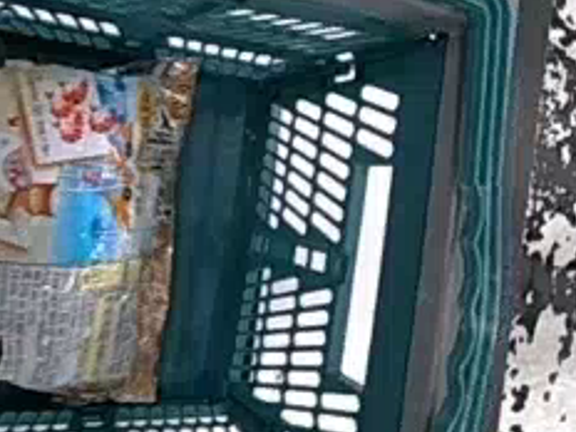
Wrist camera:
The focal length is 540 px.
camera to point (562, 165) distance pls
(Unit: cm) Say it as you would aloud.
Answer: One hundred sixty-two centimetres.
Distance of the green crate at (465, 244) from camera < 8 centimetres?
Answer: No.
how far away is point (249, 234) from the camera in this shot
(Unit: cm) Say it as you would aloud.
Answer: Thirty-one centimetres.
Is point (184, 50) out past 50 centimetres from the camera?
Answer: No.
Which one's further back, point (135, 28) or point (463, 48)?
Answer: Point (135, 28).
